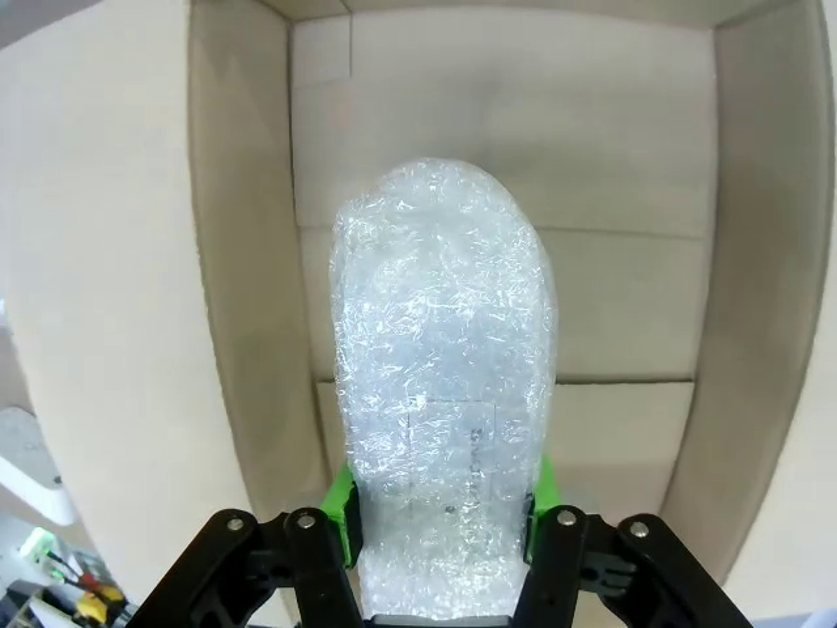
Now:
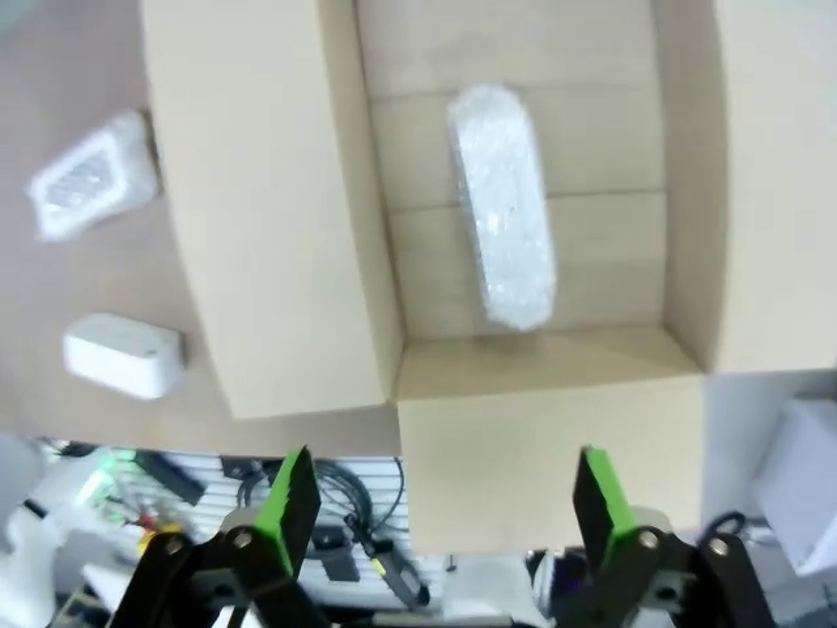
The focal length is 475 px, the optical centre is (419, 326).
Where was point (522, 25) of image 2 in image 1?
[531, 129]
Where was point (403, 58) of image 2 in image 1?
[348, 167]
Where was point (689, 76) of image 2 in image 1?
[770, 246]
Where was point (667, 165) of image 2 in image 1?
[705, 347]
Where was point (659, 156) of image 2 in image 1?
[697, 334]
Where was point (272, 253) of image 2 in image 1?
[140, 469]
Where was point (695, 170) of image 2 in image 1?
[745, 379]
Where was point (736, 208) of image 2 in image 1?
[793, 463]
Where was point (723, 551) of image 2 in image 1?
on the gripper
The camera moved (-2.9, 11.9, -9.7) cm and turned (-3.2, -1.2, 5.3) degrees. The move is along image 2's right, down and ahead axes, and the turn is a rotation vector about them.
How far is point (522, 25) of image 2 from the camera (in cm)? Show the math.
In image 1: (531, 129)
Lens distortion: too large to triangulate
Depth ≈ 32.0 cm
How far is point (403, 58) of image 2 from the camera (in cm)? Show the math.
In image 1: (348, 167)
Lens distortion: too large to triangulate
Depth ≈ 33.9 cm
